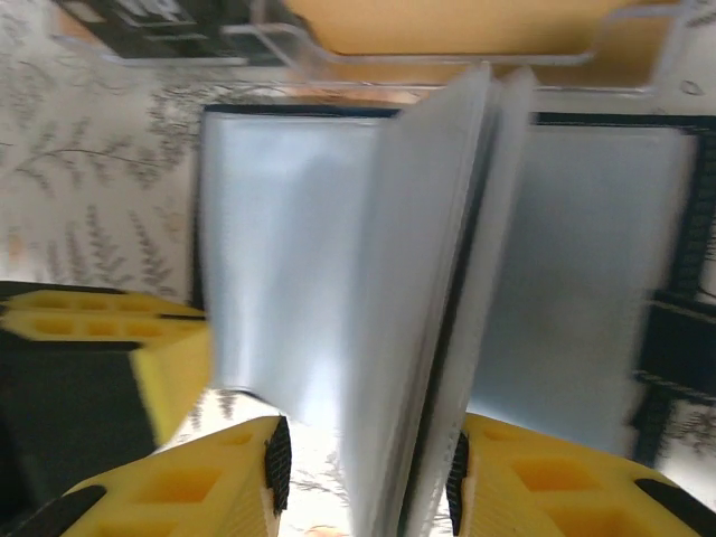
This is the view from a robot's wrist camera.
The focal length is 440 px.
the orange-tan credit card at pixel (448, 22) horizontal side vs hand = Right
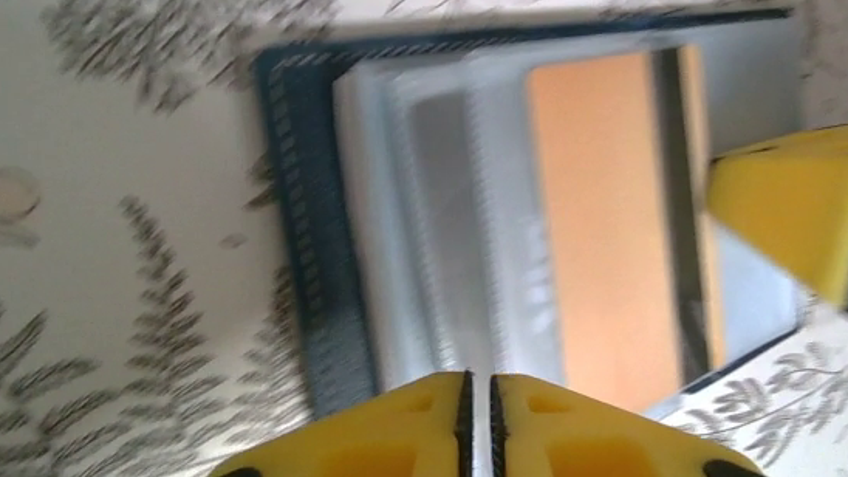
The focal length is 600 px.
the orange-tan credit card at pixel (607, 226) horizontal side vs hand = Right
